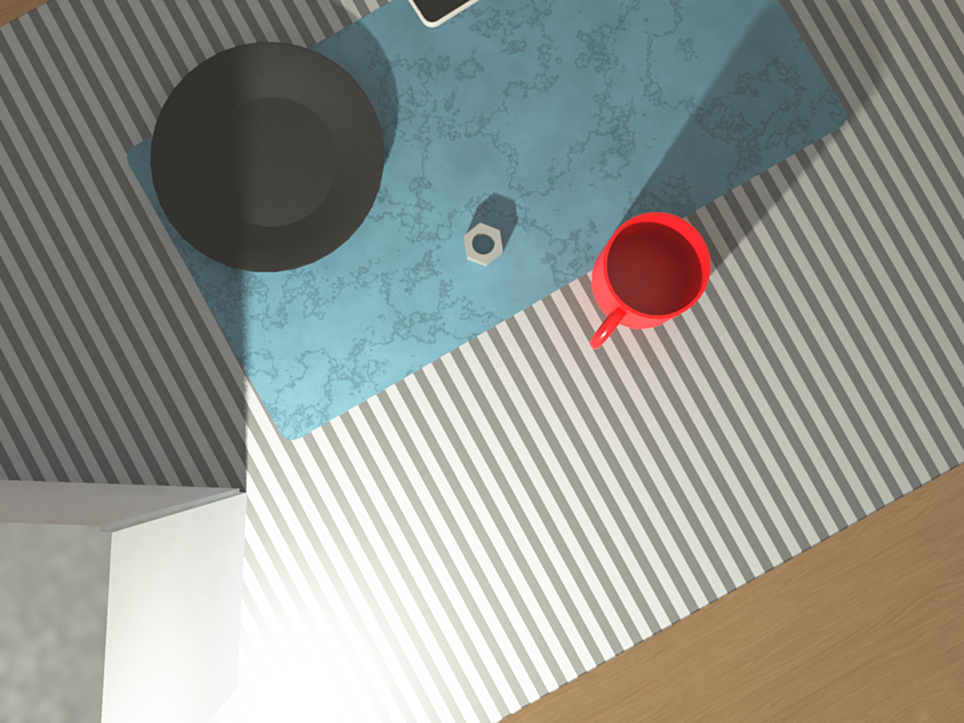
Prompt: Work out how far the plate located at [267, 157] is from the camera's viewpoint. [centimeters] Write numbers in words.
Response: Ninety-seven centimetres.

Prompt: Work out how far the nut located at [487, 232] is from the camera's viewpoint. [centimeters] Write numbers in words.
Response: Ninety-six centimetres.

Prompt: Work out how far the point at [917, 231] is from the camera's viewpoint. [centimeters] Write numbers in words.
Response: Ninety-seven centimetres.

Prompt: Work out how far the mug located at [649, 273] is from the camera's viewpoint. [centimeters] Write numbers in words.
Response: Ninety-seven centimetres.

